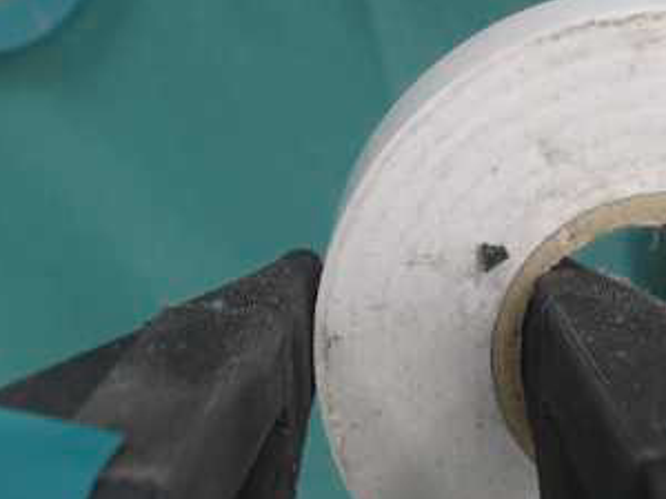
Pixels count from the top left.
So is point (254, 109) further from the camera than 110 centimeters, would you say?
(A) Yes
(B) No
(B) No
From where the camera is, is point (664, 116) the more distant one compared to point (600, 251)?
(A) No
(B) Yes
(A) No
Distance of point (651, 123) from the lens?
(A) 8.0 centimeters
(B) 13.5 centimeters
(B) 13.5 centimeters
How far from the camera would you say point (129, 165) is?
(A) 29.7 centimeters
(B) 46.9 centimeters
(B) 46.9 centimeters
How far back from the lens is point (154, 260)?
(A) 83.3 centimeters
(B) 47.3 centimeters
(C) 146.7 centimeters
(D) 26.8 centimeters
(B) 47.3 centimeters
